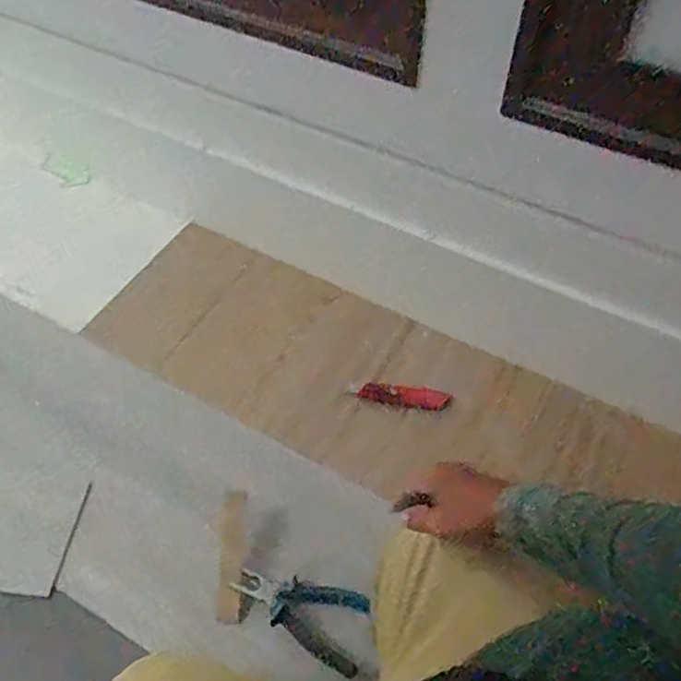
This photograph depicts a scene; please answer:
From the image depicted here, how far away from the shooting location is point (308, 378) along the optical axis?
98.3 cm

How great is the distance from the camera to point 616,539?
47.9 cm

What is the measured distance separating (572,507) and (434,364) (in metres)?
0.451

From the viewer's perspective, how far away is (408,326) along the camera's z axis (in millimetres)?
982

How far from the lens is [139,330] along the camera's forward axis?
3.362 feet

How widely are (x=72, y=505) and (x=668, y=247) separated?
807 mm

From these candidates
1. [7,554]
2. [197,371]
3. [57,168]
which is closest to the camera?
[7,554]

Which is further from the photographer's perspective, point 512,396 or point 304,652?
point 512,396

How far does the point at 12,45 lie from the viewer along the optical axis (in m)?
1.187

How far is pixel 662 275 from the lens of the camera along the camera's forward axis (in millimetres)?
743

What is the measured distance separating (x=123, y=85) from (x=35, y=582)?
841 millimetres

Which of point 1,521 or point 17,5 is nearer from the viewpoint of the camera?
point 1,521

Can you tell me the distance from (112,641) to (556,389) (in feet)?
2.171

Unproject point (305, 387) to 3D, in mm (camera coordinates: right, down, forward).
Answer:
(-52, 70, 979)

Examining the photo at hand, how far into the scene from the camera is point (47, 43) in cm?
118.3

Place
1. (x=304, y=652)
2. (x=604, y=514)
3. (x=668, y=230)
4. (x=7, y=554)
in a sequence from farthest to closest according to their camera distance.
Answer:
(x=7, y=554) → (x=304, y=652) → (x=668, y=230) → (x=604, y=514)

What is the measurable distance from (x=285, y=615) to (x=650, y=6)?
28.51 inches

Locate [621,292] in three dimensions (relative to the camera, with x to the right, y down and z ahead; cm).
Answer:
(34.8, -5.9, 80.8)

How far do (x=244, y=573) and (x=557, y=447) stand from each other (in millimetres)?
457

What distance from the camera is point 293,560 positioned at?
0.805m

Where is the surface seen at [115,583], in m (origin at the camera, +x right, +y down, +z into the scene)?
(-0.282, 0.305, 0.821)

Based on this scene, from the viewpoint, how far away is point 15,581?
819mm

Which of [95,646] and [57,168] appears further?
[57,168]
